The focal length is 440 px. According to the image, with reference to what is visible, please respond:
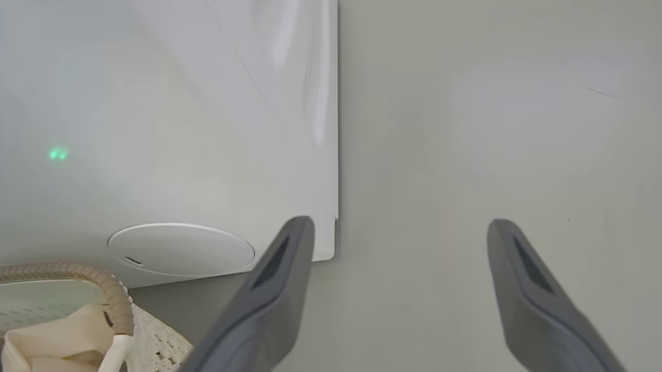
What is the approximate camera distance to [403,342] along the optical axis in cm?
35.0

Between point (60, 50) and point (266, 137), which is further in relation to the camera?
point (266, 137)

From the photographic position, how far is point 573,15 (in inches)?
18.59

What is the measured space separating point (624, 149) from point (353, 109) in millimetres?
277

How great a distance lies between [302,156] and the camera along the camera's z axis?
0.348 m

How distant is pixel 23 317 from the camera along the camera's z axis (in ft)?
1.216

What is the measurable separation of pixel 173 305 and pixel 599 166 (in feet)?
1.337

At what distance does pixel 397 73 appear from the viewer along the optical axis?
1.653 feet

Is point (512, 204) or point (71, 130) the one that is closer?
point (71, 130)

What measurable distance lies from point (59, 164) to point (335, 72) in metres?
0.326

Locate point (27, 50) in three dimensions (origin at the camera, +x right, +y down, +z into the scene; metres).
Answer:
(-0.122, -0.055, 0.186)

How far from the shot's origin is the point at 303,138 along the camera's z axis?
35.4cm

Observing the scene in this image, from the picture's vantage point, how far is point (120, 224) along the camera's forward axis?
12.50 inches

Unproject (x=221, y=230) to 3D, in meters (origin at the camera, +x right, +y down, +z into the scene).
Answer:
(-0.078, 0.032, 0.331)

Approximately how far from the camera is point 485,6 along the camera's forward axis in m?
0.522

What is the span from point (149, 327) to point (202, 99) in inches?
7.01

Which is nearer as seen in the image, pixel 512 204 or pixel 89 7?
pixel 89 7

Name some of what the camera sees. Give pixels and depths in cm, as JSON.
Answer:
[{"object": "round cover", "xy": [182, 248], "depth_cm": 35.4}]
